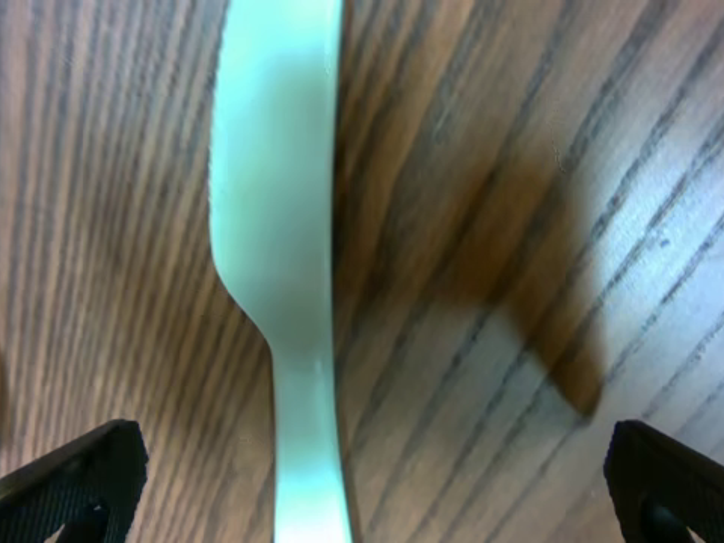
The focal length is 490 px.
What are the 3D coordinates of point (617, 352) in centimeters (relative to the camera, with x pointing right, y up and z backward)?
(5.1, -1.6, -9.7)

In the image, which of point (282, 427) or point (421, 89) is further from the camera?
point (282, 427)

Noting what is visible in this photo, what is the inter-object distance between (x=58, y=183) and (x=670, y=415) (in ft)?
0.431

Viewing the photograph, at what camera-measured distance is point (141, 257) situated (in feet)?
0.315

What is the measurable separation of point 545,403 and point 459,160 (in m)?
0.056

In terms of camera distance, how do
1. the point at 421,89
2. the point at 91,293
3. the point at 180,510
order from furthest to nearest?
the point at 180,510
the point at 91,293
the point at 421,89

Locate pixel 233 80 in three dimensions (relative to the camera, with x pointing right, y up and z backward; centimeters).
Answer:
(-2.1, 3.2, -8.1)

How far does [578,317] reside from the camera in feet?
0.310

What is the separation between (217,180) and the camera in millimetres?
88

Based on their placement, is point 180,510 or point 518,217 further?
point 180,510

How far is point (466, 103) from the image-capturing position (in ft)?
0.261

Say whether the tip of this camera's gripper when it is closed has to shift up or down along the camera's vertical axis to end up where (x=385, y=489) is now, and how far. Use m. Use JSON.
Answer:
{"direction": "down", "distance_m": 0.018}

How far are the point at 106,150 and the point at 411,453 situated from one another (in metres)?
0.089

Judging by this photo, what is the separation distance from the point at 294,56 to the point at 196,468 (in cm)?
9.7

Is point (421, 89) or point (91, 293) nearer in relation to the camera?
point (421, 89)

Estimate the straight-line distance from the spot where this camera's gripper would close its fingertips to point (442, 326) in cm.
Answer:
2.8

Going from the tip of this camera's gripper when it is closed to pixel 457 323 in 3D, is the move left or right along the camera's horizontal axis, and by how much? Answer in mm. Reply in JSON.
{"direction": "right", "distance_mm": 18}

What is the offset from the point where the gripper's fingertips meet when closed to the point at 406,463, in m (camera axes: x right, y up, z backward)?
(0.009, -0.010, -0.019)

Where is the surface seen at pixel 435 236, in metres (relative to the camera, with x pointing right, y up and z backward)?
(0.013, 0.007, -0.089)

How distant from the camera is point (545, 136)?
0.081 metres

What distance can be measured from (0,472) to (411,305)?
11.6cm

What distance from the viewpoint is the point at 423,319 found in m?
0.097

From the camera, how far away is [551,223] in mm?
87

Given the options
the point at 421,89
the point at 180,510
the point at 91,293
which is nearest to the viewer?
the point at 421,89

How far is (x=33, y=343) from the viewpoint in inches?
4.22

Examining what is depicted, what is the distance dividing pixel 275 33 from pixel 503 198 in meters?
0.047

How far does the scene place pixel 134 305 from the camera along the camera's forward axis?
0.331ft
